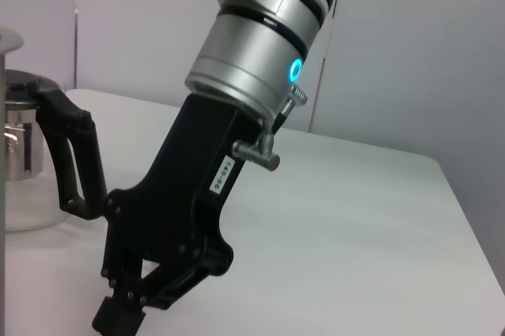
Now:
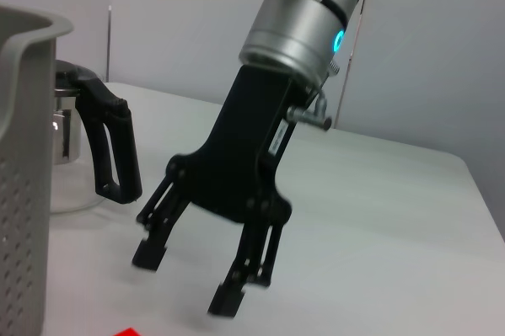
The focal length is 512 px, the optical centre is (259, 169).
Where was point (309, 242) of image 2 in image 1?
[285, 254]
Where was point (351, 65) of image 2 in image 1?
[325, 65]
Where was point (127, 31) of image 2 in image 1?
[94, 35]
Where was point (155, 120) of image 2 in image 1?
[124, 128]
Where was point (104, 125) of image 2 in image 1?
[66, 138]
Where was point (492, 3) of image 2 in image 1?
[463, 5]
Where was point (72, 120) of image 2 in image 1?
[33, 134]
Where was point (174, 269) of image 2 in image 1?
hidden
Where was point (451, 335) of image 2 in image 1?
out of view
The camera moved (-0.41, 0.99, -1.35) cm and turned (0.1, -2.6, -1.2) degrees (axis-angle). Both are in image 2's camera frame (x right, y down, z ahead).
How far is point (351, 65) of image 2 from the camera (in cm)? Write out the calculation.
Match in image 1: (325, 65)
Lens distortion: small
Corrected for the turn = (325, 65) rotated by (-0.1, 2.6, 1.2) degrees = (351, 67)
Disparity in y = 67 - 65 = 2 px, too small to triangulate
Estimated depth ≈ 81.2 cm
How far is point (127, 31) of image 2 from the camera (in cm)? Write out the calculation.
Match in image 1: (94, 35)
Lens distortion: small
Corrected for the turn = (94, 35) rotated by (-0.1, 2.6, 1.2) degrees = (122, 35)
Disparity in x = 122 - 127 = -5 px, too small to triangulate
Estimated depth ≈ 84.0 cm
